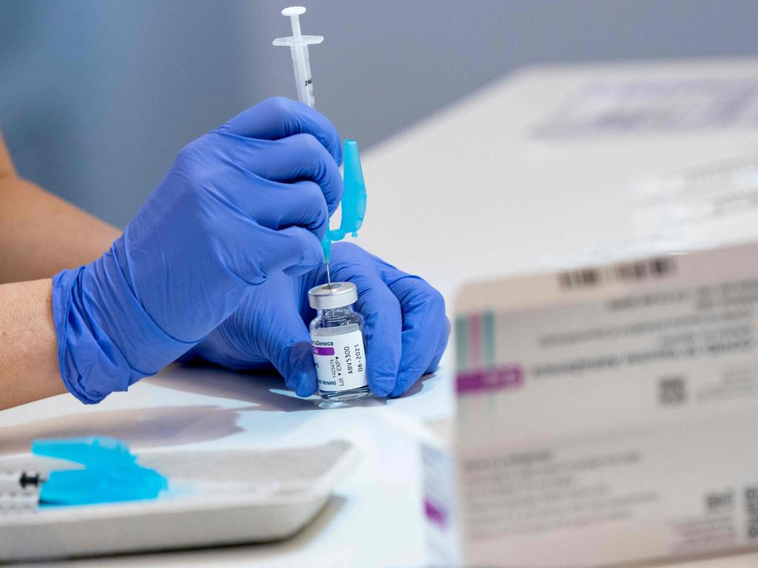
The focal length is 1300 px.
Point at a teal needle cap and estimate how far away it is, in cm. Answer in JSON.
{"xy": [97, 472], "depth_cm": 40.6}
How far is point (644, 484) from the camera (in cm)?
34.2
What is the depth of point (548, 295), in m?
0.330
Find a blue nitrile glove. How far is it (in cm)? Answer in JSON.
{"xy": [200, 246], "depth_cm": 48.1}
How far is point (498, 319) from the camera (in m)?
0.329
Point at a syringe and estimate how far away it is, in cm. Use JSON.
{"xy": [351, 147], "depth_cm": 50.5}
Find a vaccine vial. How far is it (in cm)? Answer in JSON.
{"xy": [338, 342], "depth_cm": 48.6}
